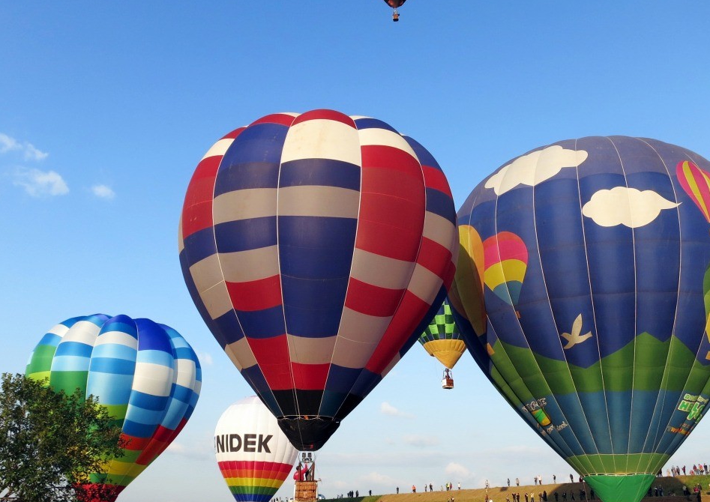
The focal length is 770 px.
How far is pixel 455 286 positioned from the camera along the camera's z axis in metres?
32.7

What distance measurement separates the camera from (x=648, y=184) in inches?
1143

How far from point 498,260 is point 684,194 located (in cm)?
749

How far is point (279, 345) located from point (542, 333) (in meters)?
11.1

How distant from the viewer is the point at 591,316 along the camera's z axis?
93.4 feet

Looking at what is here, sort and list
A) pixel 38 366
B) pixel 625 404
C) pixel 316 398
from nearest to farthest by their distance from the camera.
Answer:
pixel 316 398, pixel 625 404, pixel 38 366

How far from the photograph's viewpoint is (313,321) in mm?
23496

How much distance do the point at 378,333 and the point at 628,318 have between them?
1010 cm

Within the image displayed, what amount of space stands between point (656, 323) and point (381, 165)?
12.1 meters

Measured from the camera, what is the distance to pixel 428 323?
87.5 ft

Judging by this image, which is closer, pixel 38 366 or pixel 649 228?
pixel 649 228

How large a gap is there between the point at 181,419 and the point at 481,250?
20218 mm

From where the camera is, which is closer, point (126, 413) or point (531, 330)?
point (531, 330)

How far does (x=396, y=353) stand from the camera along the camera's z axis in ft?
83.1

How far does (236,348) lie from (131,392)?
52.0ft

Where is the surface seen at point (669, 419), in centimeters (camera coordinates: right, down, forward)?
(1172, 631, 2852)

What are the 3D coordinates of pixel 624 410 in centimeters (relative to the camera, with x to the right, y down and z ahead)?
(997, 593, 2837)

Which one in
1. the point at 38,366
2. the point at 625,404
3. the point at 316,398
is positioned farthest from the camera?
the point at 38,366

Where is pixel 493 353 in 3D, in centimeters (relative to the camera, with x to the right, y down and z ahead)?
(568, 419, 3149)

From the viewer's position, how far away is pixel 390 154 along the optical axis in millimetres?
25057

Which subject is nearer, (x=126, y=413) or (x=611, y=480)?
(x=611, y=480)

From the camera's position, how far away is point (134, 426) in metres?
38.3

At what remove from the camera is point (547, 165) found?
102ft
